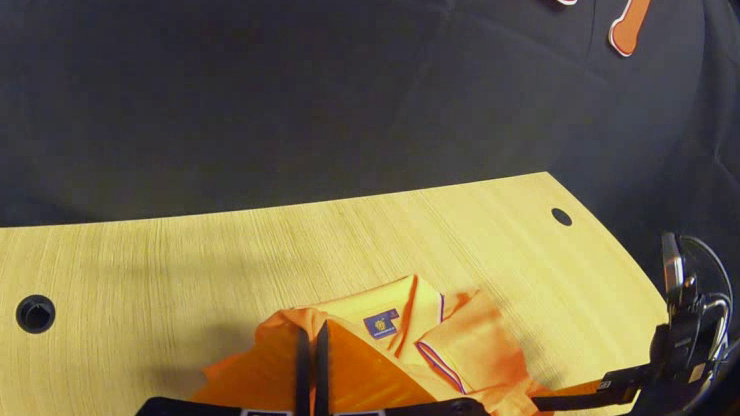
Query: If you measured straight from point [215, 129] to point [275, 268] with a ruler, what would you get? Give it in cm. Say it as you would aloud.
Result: Eighteen centimetres.
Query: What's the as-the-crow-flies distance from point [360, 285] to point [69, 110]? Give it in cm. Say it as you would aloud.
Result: Thirty-five centimetres.
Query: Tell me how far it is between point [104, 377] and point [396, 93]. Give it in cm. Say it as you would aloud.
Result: Forty-three centimetres.
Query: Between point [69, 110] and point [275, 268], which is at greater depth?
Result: Point [275, 268].
